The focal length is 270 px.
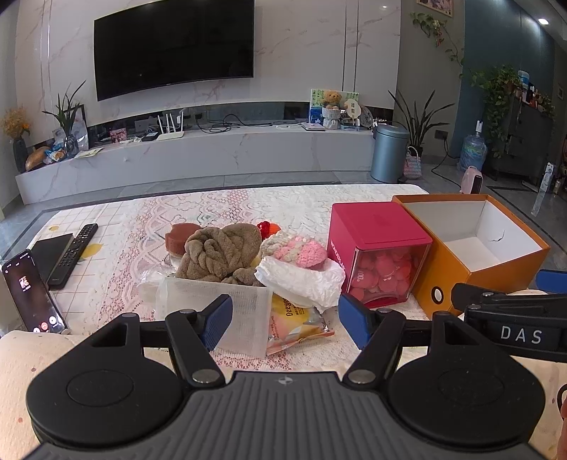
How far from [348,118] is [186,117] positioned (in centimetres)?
121.7

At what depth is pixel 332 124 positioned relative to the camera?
182.0 centimetres

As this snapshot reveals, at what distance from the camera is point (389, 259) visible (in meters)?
0.326

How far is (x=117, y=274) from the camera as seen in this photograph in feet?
1.371

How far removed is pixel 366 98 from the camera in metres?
1.858

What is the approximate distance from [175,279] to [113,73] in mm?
1942

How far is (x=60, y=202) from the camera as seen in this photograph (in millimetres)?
1581

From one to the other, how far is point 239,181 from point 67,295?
4.792 ft

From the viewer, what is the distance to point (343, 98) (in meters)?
1.824

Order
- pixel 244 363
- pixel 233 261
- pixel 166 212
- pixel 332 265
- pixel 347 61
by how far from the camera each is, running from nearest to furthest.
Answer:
pixel 244 363, pixel 233 261, pixel 332 265, pixel 166 212, pixel 347 61

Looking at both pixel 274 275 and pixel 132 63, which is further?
pixel 132 63

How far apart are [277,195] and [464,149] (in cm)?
238.5

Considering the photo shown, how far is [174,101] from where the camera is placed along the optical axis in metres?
1.685

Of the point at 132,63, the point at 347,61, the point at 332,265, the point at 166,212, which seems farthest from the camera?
the point at 347,61

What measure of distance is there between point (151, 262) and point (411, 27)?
2444 millimetres

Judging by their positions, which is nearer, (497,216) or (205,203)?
(497,216)

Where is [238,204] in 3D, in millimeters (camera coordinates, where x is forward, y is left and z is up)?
(624, 106, 60)

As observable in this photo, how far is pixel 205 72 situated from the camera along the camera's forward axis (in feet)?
5.015

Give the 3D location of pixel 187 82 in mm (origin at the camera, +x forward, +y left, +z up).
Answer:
(1547, 657, 1025)

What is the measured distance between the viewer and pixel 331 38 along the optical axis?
61.70 inches

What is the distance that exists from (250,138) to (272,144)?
0.508 feet

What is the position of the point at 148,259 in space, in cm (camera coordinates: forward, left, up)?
(45.6, 25.5, -5.5)

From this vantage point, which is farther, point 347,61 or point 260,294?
point 347,61
